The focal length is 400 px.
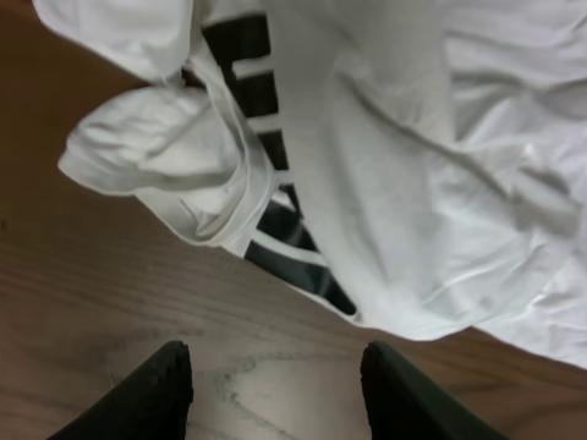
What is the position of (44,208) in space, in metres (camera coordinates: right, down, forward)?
(-0.165, -0.008, 0.255)

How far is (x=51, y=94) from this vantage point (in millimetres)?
247

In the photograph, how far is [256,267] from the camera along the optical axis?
0.269 m

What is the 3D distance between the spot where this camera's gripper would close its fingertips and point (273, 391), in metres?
0.204

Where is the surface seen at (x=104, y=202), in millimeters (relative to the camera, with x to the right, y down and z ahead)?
(-125, -12, 257)

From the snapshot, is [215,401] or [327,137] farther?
[215,401]

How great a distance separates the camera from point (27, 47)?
243mm

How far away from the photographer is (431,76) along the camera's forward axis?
260mm

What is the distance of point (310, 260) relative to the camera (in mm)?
255

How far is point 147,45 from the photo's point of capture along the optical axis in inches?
8.80

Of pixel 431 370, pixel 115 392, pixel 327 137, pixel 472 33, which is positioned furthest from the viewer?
pixel 431 370

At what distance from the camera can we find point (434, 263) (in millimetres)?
247

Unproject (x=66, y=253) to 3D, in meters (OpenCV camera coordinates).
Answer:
(-0.153, 0.023, 0.260)

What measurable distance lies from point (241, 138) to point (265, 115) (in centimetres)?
2.0

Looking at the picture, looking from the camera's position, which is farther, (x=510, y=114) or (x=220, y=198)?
(x=510, y=114)

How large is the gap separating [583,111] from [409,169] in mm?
133

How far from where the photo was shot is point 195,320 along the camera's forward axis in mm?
270

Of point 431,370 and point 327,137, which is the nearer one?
point 327,137

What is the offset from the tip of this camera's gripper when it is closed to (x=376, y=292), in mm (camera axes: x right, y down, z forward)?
(55, 10, 149)

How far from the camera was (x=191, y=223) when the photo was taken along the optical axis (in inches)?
10.03

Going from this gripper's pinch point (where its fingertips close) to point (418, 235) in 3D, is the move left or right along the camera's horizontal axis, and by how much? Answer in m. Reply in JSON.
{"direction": "right", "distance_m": 0.080}

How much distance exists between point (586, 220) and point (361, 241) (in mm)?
164

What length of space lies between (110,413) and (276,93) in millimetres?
205

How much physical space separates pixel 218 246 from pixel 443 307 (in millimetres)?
148

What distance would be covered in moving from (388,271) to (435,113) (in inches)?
4.16

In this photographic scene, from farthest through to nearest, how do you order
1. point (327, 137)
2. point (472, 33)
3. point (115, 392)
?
point (472, 33) → point (327, 137) → point (115, 392)

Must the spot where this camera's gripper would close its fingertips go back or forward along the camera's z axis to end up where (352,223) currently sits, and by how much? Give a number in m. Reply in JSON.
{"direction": "forward", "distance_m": 0.145}
